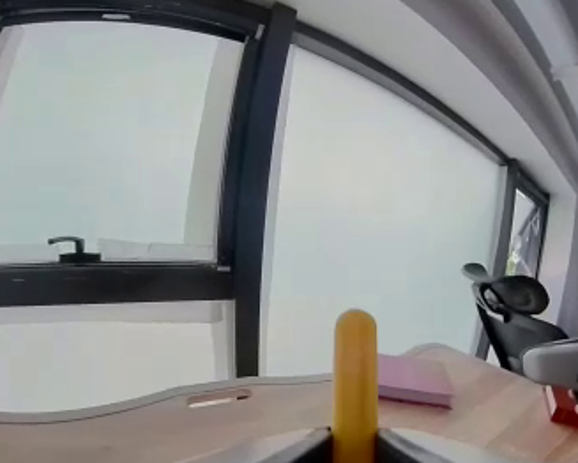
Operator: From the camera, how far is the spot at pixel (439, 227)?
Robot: ~1.26 m
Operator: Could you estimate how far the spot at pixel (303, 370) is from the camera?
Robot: ~0.96 m
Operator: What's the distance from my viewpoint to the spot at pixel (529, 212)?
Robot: ~1.92 m
